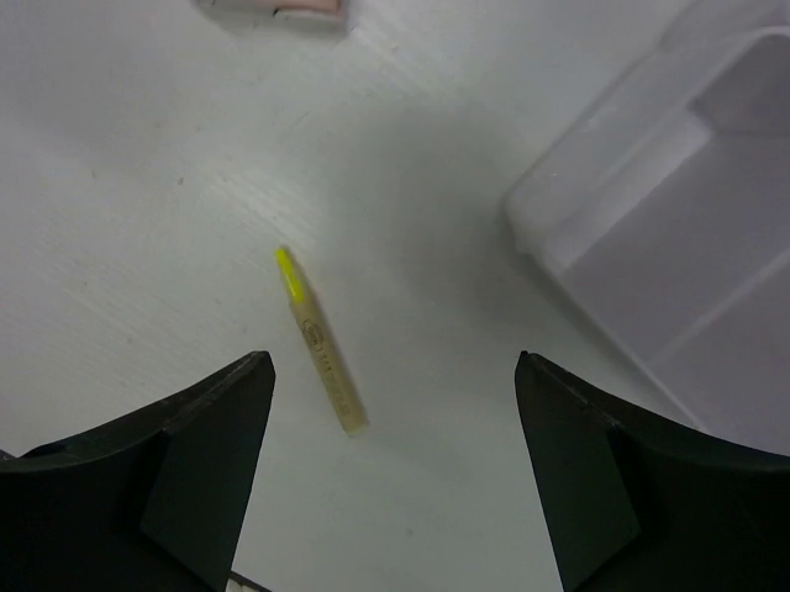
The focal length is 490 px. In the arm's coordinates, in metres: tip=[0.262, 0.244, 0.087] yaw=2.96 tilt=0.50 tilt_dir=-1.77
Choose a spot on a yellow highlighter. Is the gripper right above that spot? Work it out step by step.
Yellow highlighter: at (305, 308)
Where the gripper would land: (391, 273)
Gap right in the image ≈ -0.042 m
Gap up in the image ≈ -0.017 m
Image right, in the arm's axes = (cos(yaw), sin(yaw)) = (cos(2.96), sin(2.96)) = (-0.984, 0.181)
Image up, in the arm's axes = (-sin(yaw), cos(yaw)) = (-0.181, -0.984)
Move = gap right · image right + gap up · image up = -0.042 · (-0.984, 0.181) + (-0.017) · (-0.181, -0.984) = (0.044, 0.009) m
Goal = tip + move = (0.262, 0.244) + (0.044, 0.009) = (0.306, 0.253) m
Distance to move = √(0.044² + 0.009²) = 0.045 m
Lined up (within 0.02 m)? 0.045 ≥ 0.02, so no
